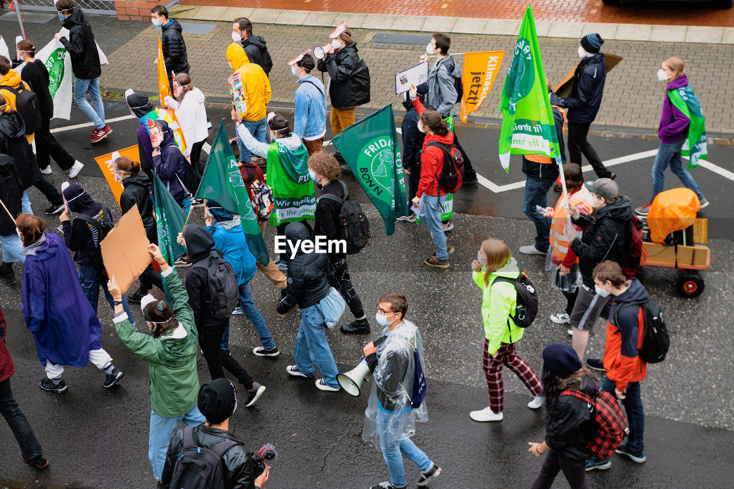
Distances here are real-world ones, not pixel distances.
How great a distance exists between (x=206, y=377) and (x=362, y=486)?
6.56 ft

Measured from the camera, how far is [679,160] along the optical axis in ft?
27.2

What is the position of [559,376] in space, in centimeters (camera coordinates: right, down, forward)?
(127, 87, 448)

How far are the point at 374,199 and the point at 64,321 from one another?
3271mm

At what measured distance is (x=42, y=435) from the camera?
19.5 ft

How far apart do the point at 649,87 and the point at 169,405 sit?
33.5ft

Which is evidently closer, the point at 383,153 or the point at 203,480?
the point at 203,480

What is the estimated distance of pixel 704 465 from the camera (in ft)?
17.6

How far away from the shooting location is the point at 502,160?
23.0ft

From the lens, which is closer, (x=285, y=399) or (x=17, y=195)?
(x=285, y=399)

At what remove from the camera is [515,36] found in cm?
1408

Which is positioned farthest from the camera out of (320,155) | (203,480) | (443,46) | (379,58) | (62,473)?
(379,58)

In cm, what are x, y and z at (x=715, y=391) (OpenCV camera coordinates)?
(310, 130, 603)

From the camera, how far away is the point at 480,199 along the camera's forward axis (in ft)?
30.3

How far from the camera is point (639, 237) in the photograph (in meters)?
5.96

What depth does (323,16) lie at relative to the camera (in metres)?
15.4

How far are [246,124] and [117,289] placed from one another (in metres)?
4.77

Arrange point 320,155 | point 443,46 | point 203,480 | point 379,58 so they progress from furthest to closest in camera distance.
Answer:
point 379,58 > point 443,46 > point 320,155 > point 203,480

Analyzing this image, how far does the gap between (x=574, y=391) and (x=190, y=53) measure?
469 inches

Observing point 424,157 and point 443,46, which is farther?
point 443,46

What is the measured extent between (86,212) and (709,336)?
6.13 metres

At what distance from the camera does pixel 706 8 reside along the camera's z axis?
48.4ft

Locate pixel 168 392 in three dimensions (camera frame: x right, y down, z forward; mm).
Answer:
(-1482, 1111, 5074)
